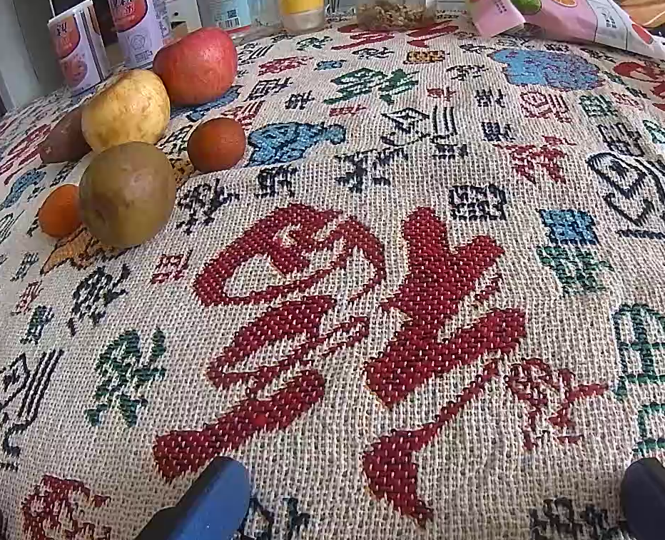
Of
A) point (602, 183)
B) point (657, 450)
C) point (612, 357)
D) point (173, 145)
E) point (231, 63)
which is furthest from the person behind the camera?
point (231, 63)

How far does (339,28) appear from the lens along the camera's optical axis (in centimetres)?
41.0

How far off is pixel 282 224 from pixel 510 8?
292mm

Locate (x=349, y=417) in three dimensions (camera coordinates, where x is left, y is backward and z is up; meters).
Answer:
(-0.004, -0.116, -0.040)

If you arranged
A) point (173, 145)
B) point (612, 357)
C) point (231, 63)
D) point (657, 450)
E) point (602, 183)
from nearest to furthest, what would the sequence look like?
1. point (657, 450)
2. point (612, 357)
3. point (602, 183)
4. point (173, 145)
5. point (231, 63)

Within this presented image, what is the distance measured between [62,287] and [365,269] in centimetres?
15.2

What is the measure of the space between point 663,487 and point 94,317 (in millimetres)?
203

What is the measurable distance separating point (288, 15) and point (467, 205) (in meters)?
0.35

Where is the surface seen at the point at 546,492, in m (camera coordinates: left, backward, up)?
(-0.052, -0.089, -0.055)

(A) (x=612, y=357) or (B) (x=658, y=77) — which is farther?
(B) (x=658, y=77)

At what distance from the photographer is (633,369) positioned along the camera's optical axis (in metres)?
0.11

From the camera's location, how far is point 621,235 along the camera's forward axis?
0.15 metres

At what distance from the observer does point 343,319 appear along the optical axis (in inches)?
5.59

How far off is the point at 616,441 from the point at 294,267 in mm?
122

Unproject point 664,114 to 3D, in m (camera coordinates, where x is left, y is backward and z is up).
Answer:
(-0.210, -0.219, 0.115)

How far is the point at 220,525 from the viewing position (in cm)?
8.7

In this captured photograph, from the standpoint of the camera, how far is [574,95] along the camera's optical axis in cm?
24.0

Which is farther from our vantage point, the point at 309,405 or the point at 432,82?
the point at 432,82

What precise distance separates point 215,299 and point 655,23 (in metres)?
1.86

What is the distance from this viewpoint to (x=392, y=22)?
0.38 m

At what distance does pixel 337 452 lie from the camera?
110 millimetres

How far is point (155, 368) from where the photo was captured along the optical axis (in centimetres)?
14.3
